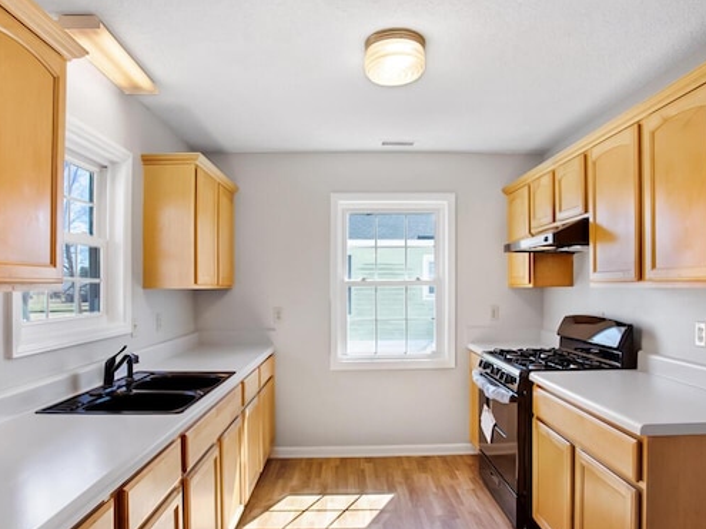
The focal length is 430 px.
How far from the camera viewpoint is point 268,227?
140 inches

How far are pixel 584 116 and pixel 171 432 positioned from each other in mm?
2938

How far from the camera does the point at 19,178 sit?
1.19 metres

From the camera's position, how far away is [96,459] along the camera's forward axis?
118 cm

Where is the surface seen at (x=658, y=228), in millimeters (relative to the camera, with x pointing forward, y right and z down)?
(1858, 1312, -151)

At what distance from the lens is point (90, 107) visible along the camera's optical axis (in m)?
2.07

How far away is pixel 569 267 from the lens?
3119 millimetres

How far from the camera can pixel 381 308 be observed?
144 inches

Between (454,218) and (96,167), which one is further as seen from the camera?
(454,218)

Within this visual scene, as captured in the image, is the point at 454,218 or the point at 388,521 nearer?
the point at 388,521

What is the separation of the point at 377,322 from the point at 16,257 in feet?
9.06

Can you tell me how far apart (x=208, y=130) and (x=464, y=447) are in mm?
3107

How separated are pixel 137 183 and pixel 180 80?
636mm

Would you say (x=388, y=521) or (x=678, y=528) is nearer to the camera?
(x=678, y=528)

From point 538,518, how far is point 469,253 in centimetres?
195

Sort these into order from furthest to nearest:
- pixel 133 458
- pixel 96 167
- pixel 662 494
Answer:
pixel 96 167
pixel 662 494
pixel 133 458

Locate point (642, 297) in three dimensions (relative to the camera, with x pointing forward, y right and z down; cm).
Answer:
(239, 161, 19)

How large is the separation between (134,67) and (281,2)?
88cm

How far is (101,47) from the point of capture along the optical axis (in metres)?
1.93

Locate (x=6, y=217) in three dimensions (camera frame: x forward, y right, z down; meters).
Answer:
(1.14, -0.90, -0.12)

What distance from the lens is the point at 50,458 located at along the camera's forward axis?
1183 millimetres

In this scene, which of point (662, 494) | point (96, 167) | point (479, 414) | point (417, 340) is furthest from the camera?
point (417, 340)

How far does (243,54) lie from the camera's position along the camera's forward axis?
206 cm
